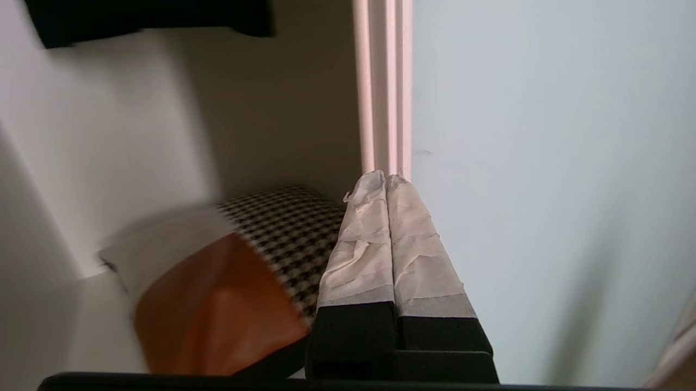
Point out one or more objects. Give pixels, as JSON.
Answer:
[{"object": "door", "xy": [544, 163]}]

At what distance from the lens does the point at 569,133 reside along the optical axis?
0.32m

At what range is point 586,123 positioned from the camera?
0.32 m

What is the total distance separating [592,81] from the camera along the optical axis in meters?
0.30

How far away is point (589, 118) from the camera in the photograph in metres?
0.32

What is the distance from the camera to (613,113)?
334 mm
